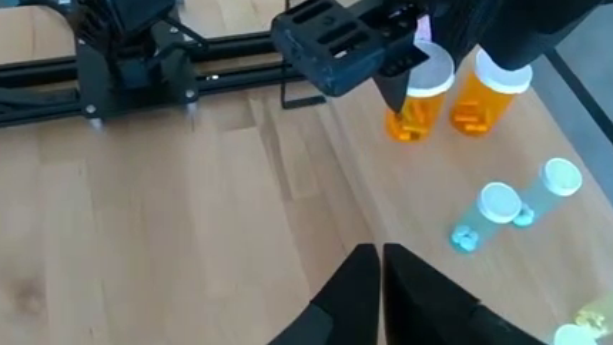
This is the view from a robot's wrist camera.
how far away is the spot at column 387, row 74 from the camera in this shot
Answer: 24.4 centimeters.
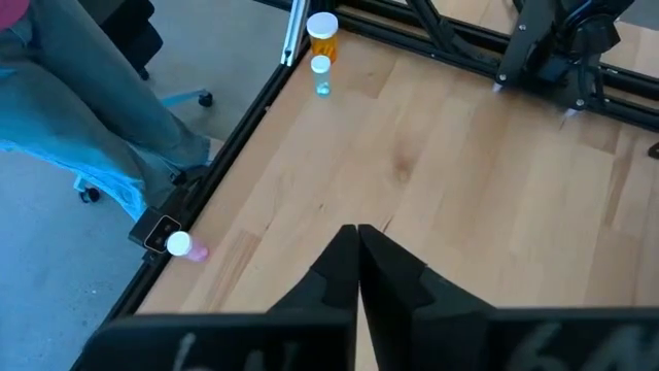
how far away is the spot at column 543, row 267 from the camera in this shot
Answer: 39.9 centimeters.
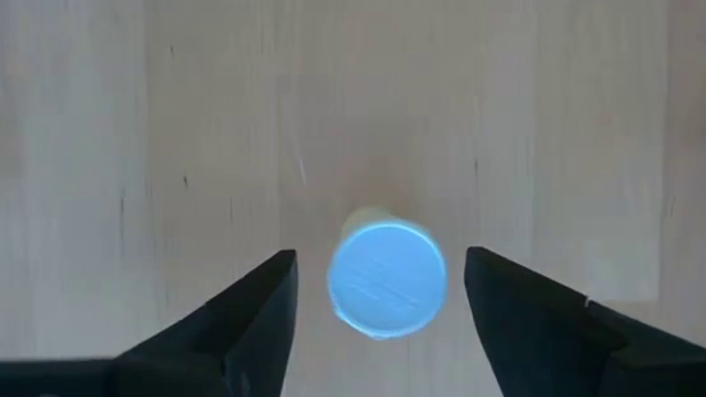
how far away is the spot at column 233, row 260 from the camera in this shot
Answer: 15.5 centimeters.
